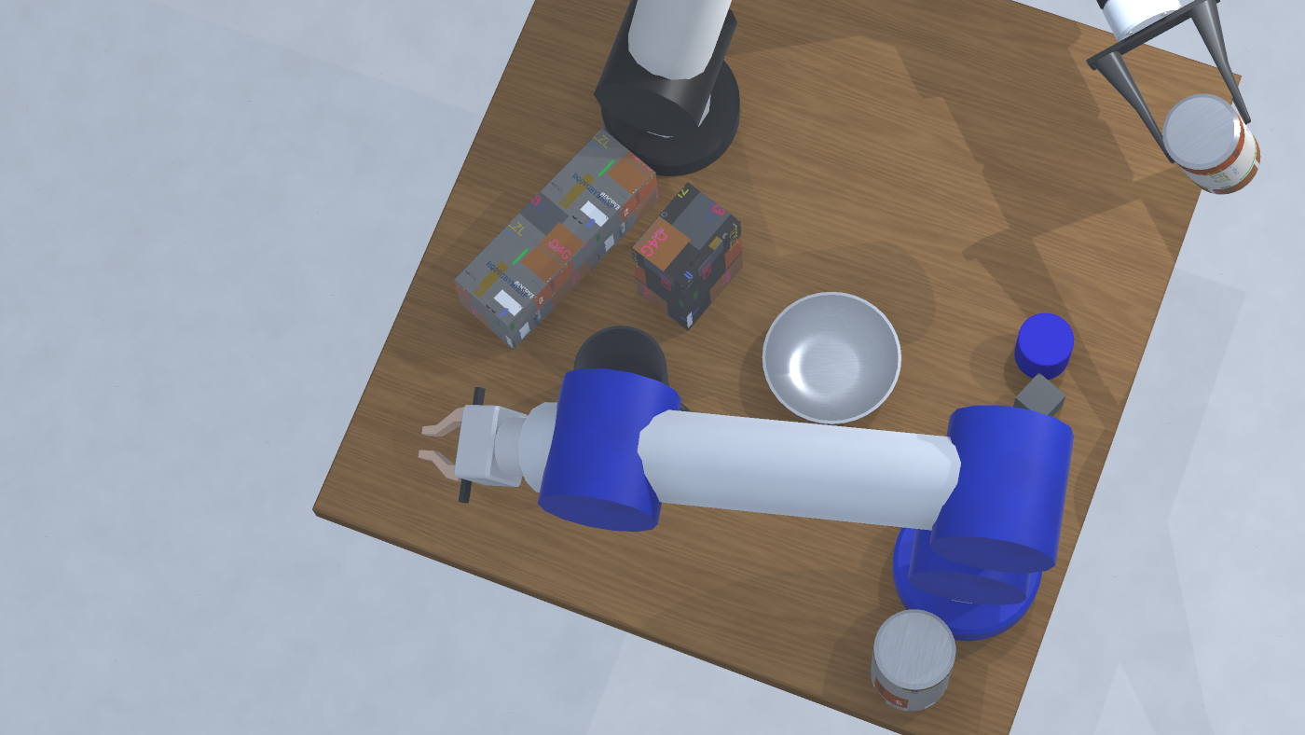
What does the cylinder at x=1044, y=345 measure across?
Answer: About 0.05m
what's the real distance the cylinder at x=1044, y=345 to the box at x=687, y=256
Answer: About 0.35m
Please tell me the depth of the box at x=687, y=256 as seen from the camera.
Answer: About 2.61m
